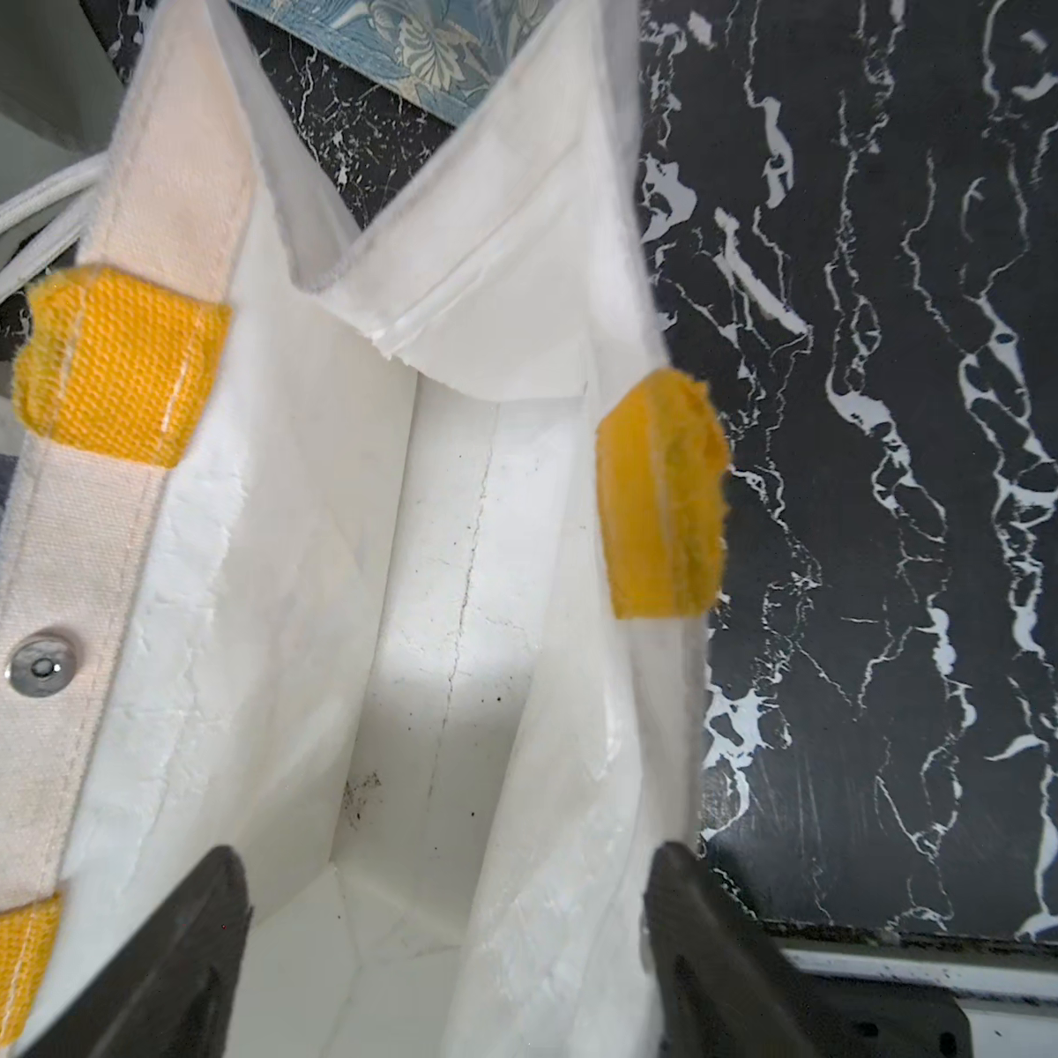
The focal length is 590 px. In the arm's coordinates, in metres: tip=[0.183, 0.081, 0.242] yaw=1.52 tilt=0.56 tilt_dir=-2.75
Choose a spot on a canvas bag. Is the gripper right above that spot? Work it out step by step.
Canvas bag: at (242, 343)
Going straight down, the gripper lands at: (565, 655)
Gap right in the image: about -0.065 m
Gap up in the image: about 0.098 m
Image right, in the arm's axes = (cos(yaw), sin(yaw)) = (cos(1.52), sin(1.52)) = (0.051, 0.999)
Image up, in the arm's axes = (-sin(yaw), cos(yaw)) = (-0.999, 0.051)
Move = gap right * image right + gap up * image up = -0.065 * (0.051, 0.999) + 0.098 * (-0.999, 0.051) = (-0.101, -0.060) m
New position = tip + move = (0.183, 0.081) + (-0.101, -0.060) = (0.082, 0.021) m
Length of the move = sqrt((-0.101)^2 + (-0.060)^2) = 0.117 m
Lined up (within 0.02 m)? 0.117 >= 0.02, so no
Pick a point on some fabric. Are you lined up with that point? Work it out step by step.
Fabric: at (119, 358)
Going straight down, the gripper lands at: (565, 655)
Gap right in the image: about -0.081 m
Gap up in the image: about 0.088 m
Image right, in the arm's axes = (cos(yaw), sin(yaw)) = (cos(1.52), sin(1.52)) = (0.051, 0.999)
Image up, in the arm's axes = (-sin(yaw), cos(yaw)) = (-0.999, 0.051)
Move = gap right * image right + gap up * image up = -0.081 * (0.051, 0.999) + 0.088 * (-0.999, 0.051) = (-0.092, -0.076) m
New position = tip + move = (0.183, 0.081) + (-0.092, -0.076) = (0.091, 0.005) m
Length of the move = sqrt((-0.092)^2 + (-0.076)^2) = 0.119 m
Lined up (within 0.02 m)? 0.119 >= 0.02, so no
